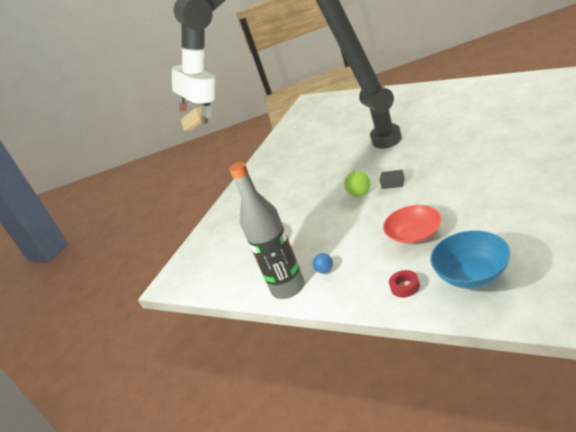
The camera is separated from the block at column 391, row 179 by 1.39 m.
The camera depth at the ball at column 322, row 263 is 1.20 m.
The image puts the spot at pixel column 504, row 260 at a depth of 1.07 m.
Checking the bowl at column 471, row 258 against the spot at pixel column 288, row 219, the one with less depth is the bowl at column 471, row 258.
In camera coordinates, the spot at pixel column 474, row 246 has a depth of 1.13 m.
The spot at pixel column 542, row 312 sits 0.98 m from the camera.
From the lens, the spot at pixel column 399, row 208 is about 1.33 m away.
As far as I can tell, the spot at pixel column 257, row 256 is 1.15 m from the camera.
